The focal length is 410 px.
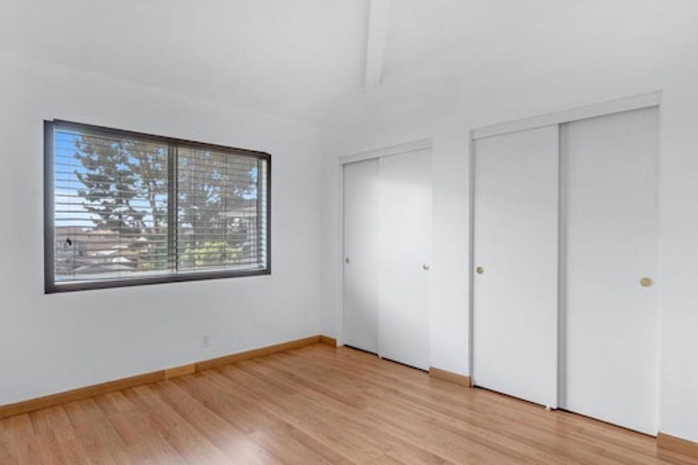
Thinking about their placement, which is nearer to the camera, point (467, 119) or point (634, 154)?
point (634, 154)

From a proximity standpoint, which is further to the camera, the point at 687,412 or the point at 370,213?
the point at 370,213

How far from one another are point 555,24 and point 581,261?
62.9 inches

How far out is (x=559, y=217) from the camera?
9.80 feet

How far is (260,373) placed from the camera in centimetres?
356

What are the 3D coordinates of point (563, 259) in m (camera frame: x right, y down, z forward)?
(1.50, 0.19, 2.98)

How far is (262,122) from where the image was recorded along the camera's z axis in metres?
4.04

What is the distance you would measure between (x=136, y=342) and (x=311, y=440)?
1713mm

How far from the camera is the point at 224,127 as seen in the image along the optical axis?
12.3 feet

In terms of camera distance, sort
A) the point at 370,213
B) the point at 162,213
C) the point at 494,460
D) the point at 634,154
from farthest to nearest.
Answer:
the point at 370,213 > the point at 162,213 > the point at 634,154 > the point at 494,460

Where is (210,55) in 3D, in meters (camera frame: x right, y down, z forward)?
(-1.09, -1.38, 3.13)

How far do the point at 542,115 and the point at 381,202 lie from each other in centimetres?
160

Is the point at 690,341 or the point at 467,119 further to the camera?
the point at 467,119

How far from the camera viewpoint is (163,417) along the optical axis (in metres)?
2.66

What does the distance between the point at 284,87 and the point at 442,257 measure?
2093 mm

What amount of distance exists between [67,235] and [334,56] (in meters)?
2.56

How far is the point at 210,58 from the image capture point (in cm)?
315

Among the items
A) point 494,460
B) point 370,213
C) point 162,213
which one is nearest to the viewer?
point 494,460

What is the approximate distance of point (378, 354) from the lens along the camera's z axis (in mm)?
4131

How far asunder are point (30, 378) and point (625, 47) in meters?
4.42

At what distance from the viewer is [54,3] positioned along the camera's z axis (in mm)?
2385

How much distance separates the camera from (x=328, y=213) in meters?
4.52

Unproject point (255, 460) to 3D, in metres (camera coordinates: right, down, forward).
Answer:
(-0.51, 1.24, 2.18)
